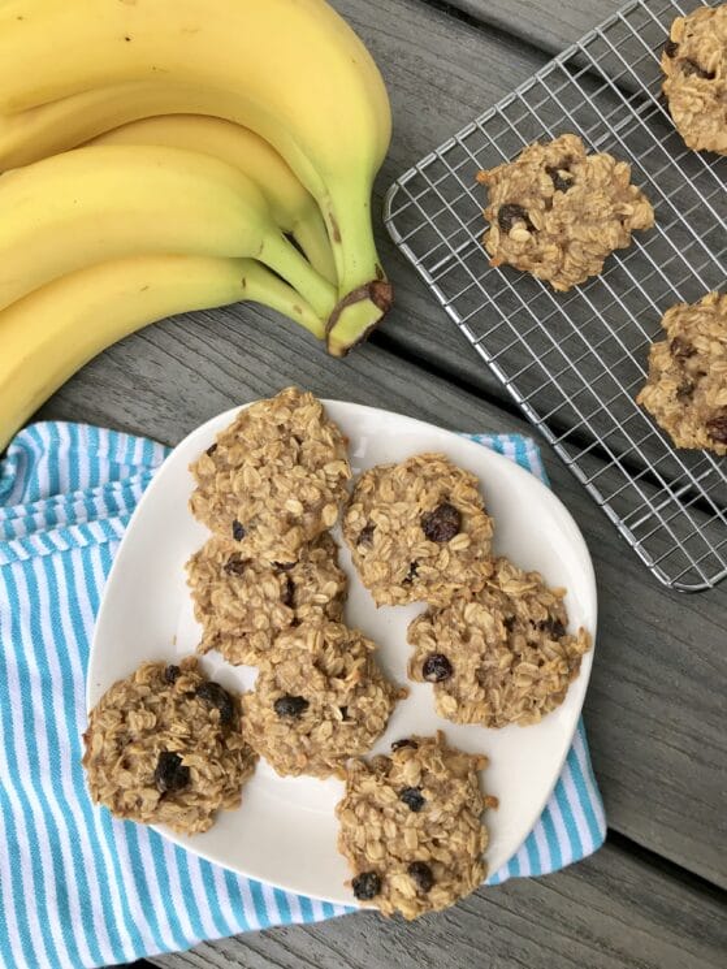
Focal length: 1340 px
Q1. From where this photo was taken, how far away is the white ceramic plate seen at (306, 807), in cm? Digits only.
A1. 56

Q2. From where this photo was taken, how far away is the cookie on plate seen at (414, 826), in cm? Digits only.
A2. 52

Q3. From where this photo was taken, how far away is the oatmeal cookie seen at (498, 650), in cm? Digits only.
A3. 53

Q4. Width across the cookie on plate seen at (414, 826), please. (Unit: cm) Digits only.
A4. 6

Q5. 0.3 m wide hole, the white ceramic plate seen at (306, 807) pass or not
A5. Yes

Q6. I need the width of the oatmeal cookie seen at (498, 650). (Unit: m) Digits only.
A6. 0.07

